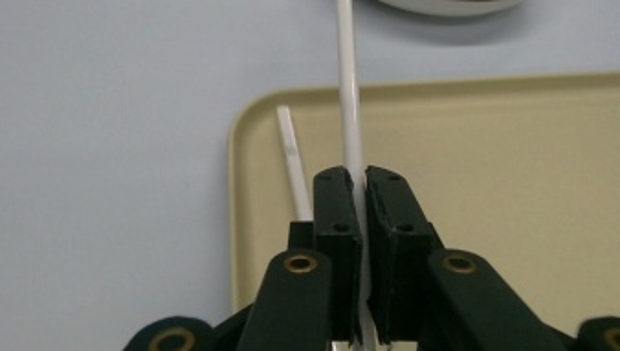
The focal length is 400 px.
(1) How far is the surface at (32,346) from me, looking through this camera? Roughly is fine. Spell it out.
Solution: six inches
(2) Depth-wise, which is further back, the surface at (85,162) or the surface at (213,272)?
Solution: the surface at (85,162)
(3) Which is more close to camera, the surface at (373,192) or the surface at (109,348)?
Solution: the surface at (373,192)
(4) Please tell me the depth of the surface at (591,43) as seen from the camera. Roughly is fine. Spell it out.
Solution: eleven inches
(5) How far is the surface at (85,162) to the surface at (591,43)? Roughly is fine. Spell it out.
Solution: thirteen inches
(6) Is the surface at (512,223) less than 10 inches from the camera?
Solution: yep
(7) What's the length of the vector from the surface at (512,223) to the surface at (213,272)? Roughly is fine. Spell it out.
Solution: six inches
